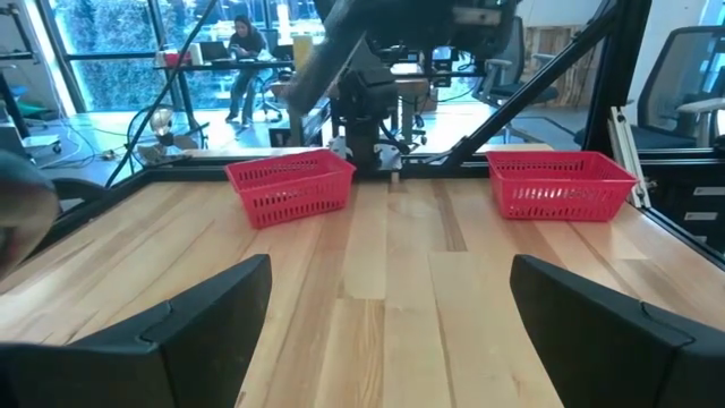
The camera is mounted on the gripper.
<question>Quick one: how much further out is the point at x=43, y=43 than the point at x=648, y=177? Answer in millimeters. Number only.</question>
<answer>3193</answer>
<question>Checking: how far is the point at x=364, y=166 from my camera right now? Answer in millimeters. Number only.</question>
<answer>588</answer>
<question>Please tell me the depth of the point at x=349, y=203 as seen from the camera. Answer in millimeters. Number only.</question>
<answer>515</answer>
